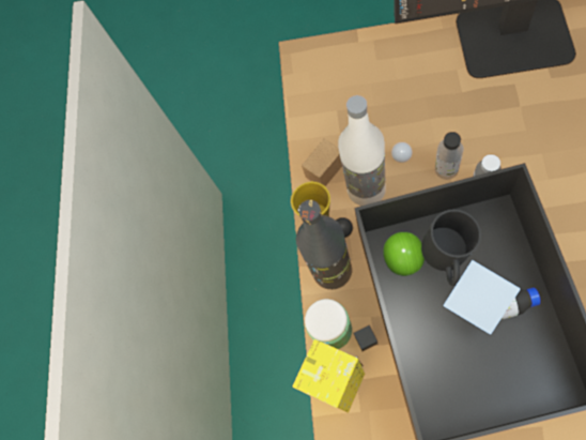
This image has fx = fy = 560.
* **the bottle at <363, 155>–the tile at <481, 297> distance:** 30.0 cm
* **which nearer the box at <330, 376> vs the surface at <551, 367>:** The box at <330, 376>
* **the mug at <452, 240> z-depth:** 97.0 cm
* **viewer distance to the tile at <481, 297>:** 90.0 cm
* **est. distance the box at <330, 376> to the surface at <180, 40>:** 181.8 cm
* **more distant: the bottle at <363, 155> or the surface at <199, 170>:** The surface at <199, 170>
